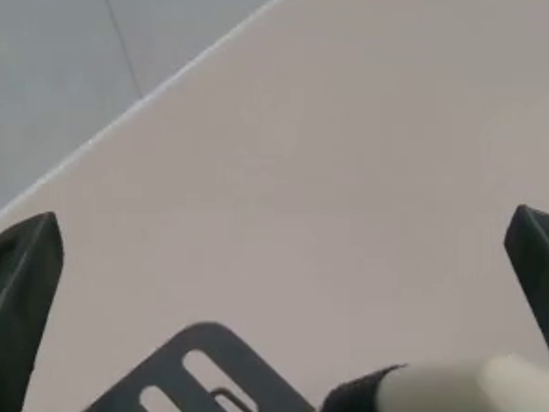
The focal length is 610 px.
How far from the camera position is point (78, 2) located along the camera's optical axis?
578mm

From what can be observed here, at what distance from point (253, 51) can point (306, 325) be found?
1.410ft

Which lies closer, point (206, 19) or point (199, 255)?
point (199, 255)

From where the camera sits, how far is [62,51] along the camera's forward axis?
22.80 inches

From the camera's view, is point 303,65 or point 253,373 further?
point 303,65

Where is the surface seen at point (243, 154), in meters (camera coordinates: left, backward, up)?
(0.034, -0.642, 0.053)

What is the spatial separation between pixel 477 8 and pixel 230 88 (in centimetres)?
32.6

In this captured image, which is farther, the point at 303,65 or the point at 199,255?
the point at 303,65

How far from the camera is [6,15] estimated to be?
0.52 metres

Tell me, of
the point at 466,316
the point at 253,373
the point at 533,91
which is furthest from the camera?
the point at 533,91

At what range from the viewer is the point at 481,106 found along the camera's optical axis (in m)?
0.66

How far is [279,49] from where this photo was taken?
2.557 ft

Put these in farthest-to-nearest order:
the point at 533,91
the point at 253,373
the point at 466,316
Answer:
1. the point at 533,91
2. the point at 466,316
3. the point at 253,373

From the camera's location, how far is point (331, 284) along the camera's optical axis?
49.7cm

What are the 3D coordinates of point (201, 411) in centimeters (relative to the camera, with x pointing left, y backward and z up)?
(2.3, -18.2, -6.3)

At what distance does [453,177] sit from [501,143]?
0.07m

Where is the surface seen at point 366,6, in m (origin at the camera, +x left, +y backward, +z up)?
(-0.114, -0.797, 0.250)

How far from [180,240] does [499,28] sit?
1.559 feet

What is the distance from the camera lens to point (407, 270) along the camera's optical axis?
50.1 cm

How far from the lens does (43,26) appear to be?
0.56 m

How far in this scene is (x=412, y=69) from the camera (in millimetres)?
713

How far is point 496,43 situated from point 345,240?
1.168ft

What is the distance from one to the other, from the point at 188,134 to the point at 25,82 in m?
0.19
